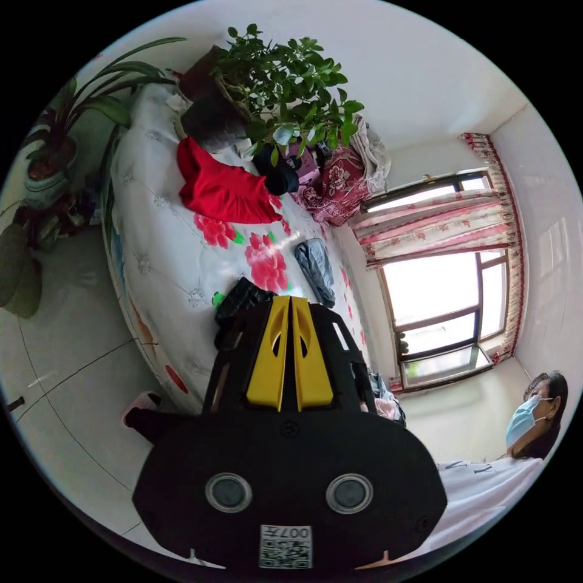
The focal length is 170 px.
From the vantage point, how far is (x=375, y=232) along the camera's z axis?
150.7 centimetres

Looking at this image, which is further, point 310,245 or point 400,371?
point 400,371

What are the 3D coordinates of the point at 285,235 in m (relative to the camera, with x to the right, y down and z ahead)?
(-0.028, -0.218, 0.595)

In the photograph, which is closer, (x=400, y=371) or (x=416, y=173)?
(x=416, y=173)

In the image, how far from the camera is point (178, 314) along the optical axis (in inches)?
8.56

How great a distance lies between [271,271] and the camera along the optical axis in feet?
1.51

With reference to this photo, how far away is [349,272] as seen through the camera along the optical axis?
1729 millimetres

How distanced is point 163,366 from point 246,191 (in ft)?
1.47

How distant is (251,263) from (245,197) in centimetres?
18.4

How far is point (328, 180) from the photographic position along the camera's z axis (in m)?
0.78

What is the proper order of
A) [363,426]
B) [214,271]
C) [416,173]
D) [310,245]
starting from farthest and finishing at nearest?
[416,173] → [310,245] → [214,271] → [363,426]

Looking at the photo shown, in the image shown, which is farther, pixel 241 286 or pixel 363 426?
pixel 241 286

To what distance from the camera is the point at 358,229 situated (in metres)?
1.57

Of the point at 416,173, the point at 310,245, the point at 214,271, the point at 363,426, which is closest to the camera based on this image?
the point at 363,426

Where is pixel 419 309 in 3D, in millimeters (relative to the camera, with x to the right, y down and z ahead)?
(1621, 178, 1833)

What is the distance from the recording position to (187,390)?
0.701ft

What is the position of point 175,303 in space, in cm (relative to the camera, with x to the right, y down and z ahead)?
(-17.2, 1.1, 21.5)

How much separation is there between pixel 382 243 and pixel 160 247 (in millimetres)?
1808

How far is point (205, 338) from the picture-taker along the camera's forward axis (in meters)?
0.24

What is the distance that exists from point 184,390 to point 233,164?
0.57 meters

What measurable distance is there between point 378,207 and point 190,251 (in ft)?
5.23

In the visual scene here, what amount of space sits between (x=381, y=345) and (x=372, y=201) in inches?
65.65

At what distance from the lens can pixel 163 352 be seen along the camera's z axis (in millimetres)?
205
